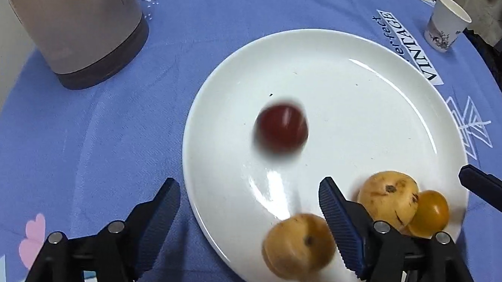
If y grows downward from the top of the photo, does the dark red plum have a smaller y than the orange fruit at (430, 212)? Yes.
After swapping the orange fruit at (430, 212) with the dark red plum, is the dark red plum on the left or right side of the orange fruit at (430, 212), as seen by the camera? Right.
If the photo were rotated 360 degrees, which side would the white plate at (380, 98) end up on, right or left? Right.
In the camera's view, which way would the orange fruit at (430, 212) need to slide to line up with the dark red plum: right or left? Left.
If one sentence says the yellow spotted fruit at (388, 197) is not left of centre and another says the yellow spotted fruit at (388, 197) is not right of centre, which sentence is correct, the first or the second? The first.
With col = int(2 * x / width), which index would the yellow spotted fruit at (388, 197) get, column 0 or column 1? Column 1.
